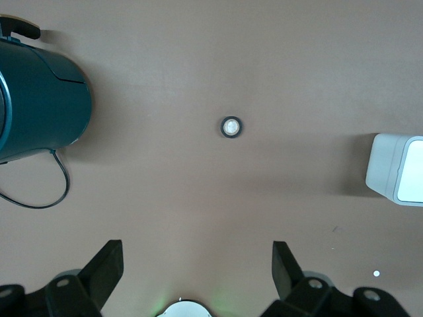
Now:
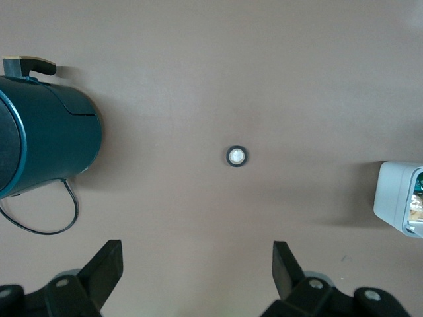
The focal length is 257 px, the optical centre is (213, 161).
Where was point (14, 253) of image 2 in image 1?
[5, 227]
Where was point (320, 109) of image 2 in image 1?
[317, 80]
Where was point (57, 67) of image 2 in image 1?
[42, 31]
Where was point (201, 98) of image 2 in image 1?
[195, 66]
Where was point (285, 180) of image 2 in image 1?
[280, 152]
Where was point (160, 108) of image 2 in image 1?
[153, 77]
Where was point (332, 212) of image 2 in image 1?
[325, 184]
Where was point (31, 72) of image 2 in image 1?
[12, 33]
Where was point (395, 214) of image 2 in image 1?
[387, 185]
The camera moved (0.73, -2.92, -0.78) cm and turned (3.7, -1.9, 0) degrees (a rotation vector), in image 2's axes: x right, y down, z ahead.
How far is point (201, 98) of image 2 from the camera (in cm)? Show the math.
In image 1: (195, 66)
Lens distortion: small
Without the rotation = (195, 66) rotated by (-3.7, 1.9, 0) degrees = (204, 85)
Parallax in y = 85 − 98 = -13 px
Pixels from centre = 85 − 161 = -76 px
Depth = (focal length × move down − pixels from centre × move ahead) / parallax = (257 × (-2.92) − (-76) × (-0.78)) / (-13) = (-750.44 − 59.28) / (-13) = -809.72 / (-13) = 62.3 cm
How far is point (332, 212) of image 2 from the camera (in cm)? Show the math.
In image 1: (325, 184)
Lens distortion: small
Without the rotation = (325, 184) rotated by (-3.7, 1.9, 0) degrees = (336, 201)
Parallax in y = 201 − 212 = -11 px
Pixels from centre = 201 − 161 = 40 px
Depth = (focal length × move down − pixels from centre × move ahead) / parallax = (257 × (-2.92) − 40 × (-0.78)) / (-11) = (-750.44 − (-31.2)) / (-11) = -719.24 / (-11) = 65.4 cm
